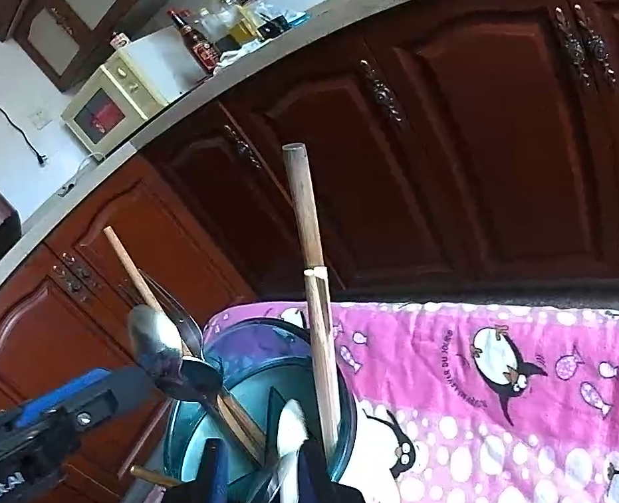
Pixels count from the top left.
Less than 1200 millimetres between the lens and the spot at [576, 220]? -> Yes.
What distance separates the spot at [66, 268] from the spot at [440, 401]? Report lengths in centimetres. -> 104.4 centimetres.
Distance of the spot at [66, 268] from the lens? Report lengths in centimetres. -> 98.5 centimetres.
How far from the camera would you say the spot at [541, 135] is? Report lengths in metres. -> 0.693 metres.
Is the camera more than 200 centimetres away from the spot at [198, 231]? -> No.
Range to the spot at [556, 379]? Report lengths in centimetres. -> 21.4 centimetres.
